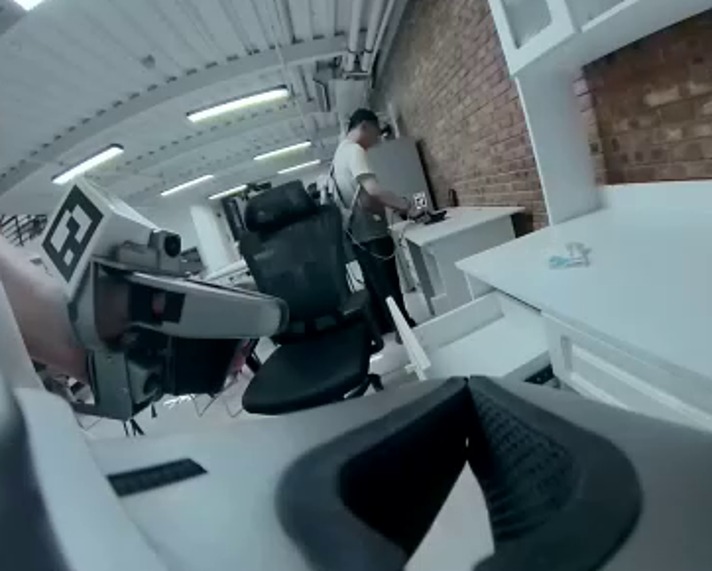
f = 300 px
distance from camera to the tiny wad at pixel column 569, row 258?
1. 27 cm
2. 48 cm
3. 16 cm
4. 85 cm
2
distance from camera to point column 703, row 85?
1. 16 cm
2. 28 cm
3. 50 cm
4. 89 cm
2
distance from camera to point column 311, row 142?
1. 293 cm
2. 193 cm
3. 444 cm
3
distance from camera to point column 441, row 227?
1. 41 cm
2. 159 cm
3. 102 cm
4. 65 cm
2
distance from camera to point column 482, row 99?
1. 135 cm
2. 70 cm
1
